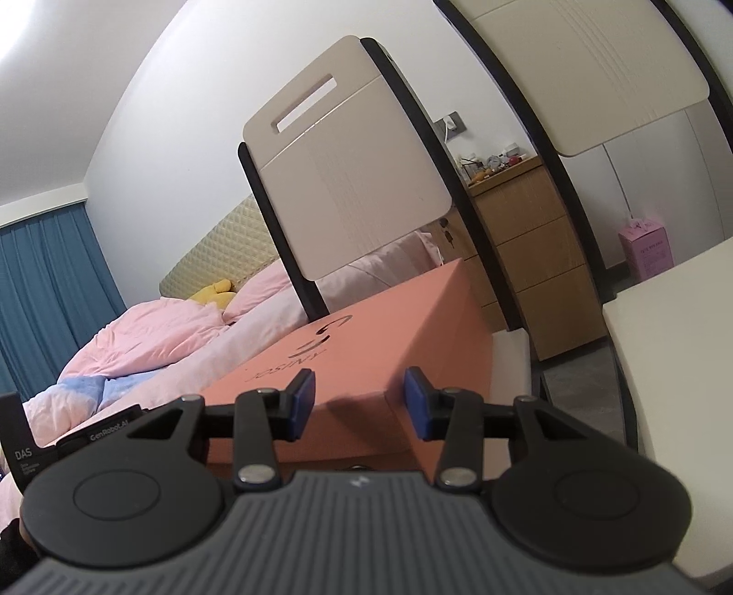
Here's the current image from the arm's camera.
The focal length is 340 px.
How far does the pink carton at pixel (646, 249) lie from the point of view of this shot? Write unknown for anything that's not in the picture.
71.9 cm.
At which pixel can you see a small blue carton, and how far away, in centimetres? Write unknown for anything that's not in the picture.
unknown
